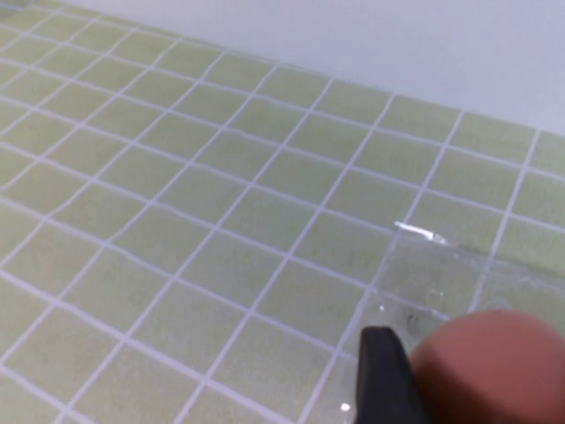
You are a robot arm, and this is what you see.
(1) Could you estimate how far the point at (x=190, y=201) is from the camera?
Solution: 12.7 in
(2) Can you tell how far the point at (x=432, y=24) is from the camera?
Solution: 12.6 in
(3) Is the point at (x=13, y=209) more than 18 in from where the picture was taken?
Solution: no
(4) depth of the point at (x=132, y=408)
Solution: 9.5 in
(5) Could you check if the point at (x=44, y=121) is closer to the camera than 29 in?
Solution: yes
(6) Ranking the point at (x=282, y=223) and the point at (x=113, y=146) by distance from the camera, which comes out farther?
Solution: the point at (x=113, y=146)
